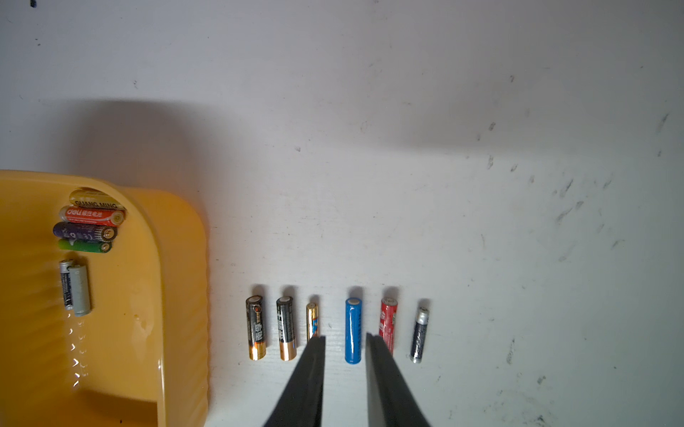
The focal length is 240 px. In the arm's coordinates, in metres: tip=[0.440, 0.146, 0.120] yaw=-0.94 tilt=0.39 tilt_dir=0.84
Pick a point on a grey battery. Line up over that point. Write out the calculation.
Grey battery: at (424, 313)
Going straight down, the gripper lands at: (352, 266)
Offset right in the image ≈ 0.057 m
Offset up in the image ≈ -0.033 m
Image right, in the arm's axes = (cos(yaw), sin(yaw)) = (cos(-0.94), sin(-0.94)) = (0.590, -0.808)
Image up, in the arm's axes = (-sin(yaw), cos(yaw)) = (0.808, 0.590)
Move = offset right * image right + offset up * image up = 0.057 * (0.590, -0.808) + (-0.033) * (0.808, 0.590) = (0.007, -0.066) m
Target = tip + move = (0.440, 0.146) + (0.007, -0.066) = (0.447, 0.080) m
Length of the move = sqrt(0.007^2 + (-0.066)^2) = 0.066 m
Lined up before the move (within 0.02 m)? 0.066 >= 0.02, so no
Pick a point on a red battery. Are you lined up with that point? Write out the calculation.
Red battery: at (388, 310)
Going straight down, the gripper lands at: (352, 266)
Offset right in the image ≈ 0.030 m
Offset up in the image ≈ -0.029 m
Image right, in the arm's axes = (cos(yaw), sin(yaw)) = (cos(-0.94), sin(-0.94)) = (0.590, -0.808)
Image up, in the arm's axes = (-sin(yaw), cos(yaw)) = (0.808, 0.590)
Move = offset right * image right + offset up * image up = 0.030 * (0.590, -0.808) + (-0.029) * (0.808, 0.590) = (-0.006, -0.041) m
Target = tip + move = (0.440, 0.146) + (-0.006, -0.041) = (0.434, 0.105) m
Length of the move = sqrt((-0.006)^2 + (-0.041)^2) = 0.041 m
Lined up (within 0.02 m)? 0.041 >= 0.02, so no
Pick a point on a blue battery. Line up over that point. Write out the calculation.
Blue battery: at (352, 313)
Going straight down, the gripper lands at: (352, 266)
Offset right in the image ≈ 0.001 m
Offset up in the image ≈ -0.033 m
Image right, in the arm's axes = (cos(yaw), sin(yaw)) = (cos(-0.94), sin(-0.94)) = (0.590, -0.808)
Image up, in the arm's axes = (-sin(yaw), cos(yaw)) = (0.808, 0.590)
Move = offset right * image right + offset up * image up = 0.001 * (0.590, -0.808) + (-0.033) * (0.808, 0.590) = (-0.026, -0.020) m
Target = tip + move = (0.440, 0.146) + (-0.026, -0.020) = (0.414, 0.126) m
Length of the move = sqrt((-0.026)^2 + (-0.020)^2) = 0.033 m
Lined up before the move (within 0.02 m)? 0.033 >= 0.02, so no
